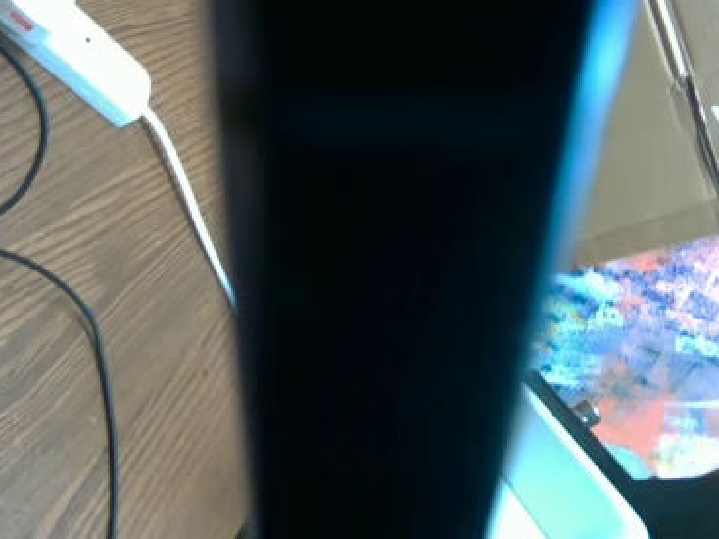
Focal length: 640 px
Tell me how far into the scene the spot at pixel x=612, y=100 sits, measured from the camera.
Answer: 86.2 cm
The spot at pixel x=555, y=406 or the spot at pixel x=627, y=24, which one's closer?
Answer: The spot at pixel x=555, y=406
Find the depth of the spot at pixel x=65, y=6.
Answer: 47.8 cm
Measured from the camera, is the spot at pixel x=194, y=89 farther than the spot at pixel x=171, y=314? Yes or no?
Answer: Yes
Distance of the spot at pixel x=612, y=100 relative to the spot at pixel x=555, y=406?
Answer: 83.3 cm
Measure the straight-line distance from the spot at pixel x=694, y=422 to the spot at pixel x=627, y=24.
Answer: 64.9 cm
